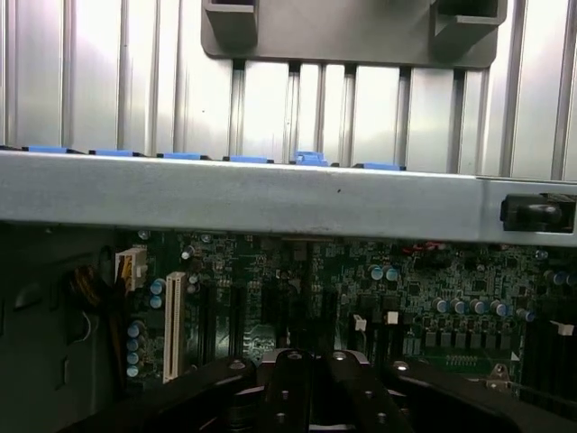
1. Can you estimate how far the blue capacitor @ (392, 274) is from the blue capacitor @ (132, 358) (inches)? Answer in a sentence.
It's about 7.1 inches.
